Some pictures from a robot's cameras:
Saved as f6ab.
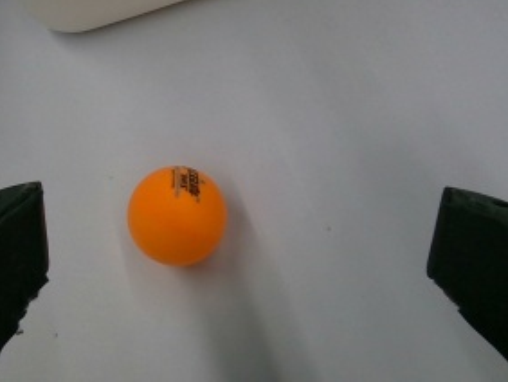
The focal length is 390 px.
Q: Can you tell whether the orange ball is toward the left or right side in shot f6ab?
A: left
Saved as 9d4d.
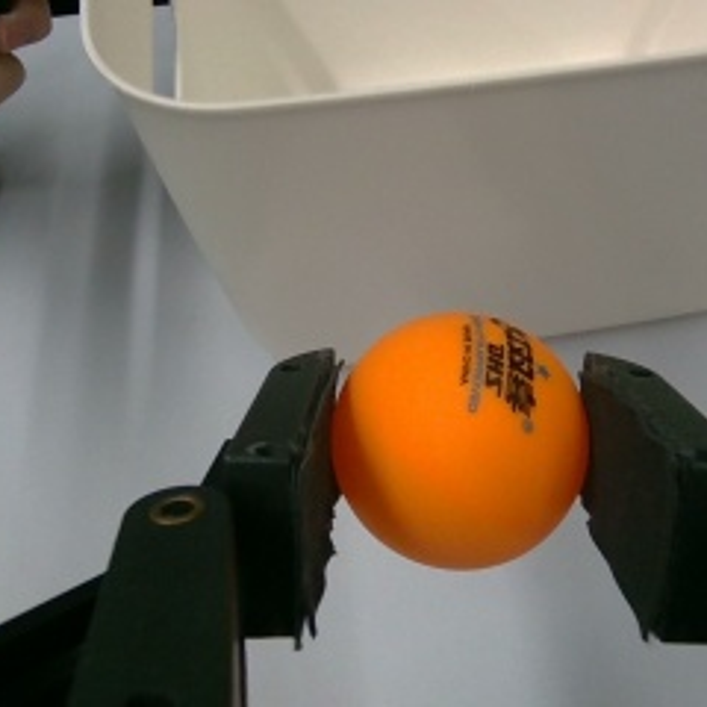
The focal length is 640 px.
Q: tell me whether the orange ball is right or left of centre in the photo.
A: right
